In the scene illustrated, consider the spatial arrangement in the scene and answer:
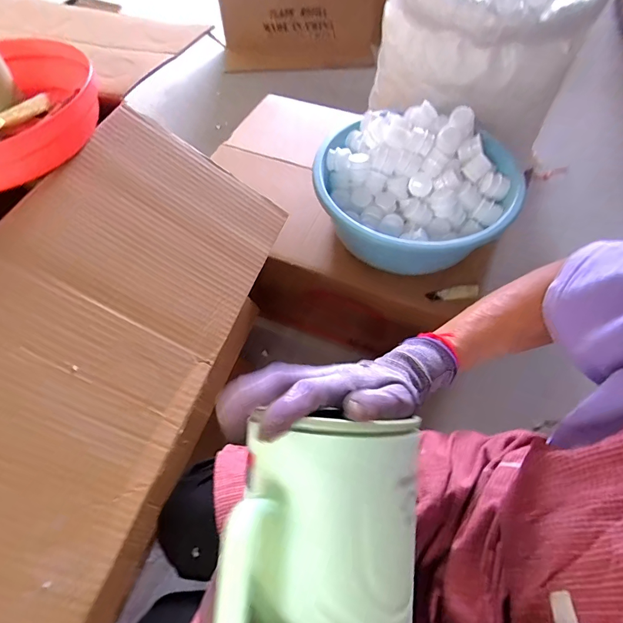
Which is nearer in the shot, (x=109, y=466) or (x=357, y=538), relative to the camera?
(x=357, y=538)

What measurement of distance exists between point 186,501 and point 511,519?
30.0cm

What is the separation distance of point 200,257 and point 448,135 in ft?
1.813

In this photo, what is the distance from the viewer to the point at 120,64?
0.483 meters

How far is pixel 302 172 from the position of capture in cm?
90.9

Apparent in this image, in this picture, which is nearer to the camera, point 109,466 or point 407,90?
point 109,466

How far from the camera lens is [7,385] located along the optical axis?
30.4 cm

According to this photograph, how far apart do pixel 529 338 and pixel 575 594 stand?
199mm

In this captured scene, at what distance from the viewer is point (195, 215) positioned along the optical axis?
17.01 inches

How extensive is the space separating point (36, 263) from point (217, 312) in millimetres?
168

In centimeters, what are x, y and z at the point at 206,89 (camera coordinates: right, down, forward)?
(-41.9, -88.9, 150.4)

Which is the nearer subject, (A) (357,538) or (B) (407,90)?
(A) (357,538)

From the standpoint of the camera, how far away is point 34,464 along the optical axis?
303 millimetres

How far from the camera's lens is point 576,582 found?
249 mm

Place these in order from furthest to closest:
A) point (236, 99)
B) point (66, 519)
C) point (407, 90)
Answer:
1. point (236, 99)
2. point (407, 90)
3. point (66, 519)

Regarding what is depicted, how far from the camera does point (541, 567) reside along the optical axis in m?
0.284

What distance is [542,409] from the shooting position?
33.91 inches

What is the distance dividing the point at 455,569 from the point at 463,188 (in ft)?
2.012

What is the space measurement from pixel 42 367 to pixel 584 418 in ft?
1.456

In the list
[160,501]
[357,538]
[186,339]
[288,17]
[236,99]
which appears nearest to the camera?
[357,538]

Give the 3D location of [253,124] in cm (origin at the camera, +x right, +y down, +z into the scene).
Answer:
(-15.2, -48.9, 98.6)

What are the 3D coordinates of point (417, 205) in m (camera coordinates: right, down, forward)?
(0.197, -0.197, 0.700)

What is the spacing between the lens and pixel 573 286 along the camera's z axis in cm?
32.2
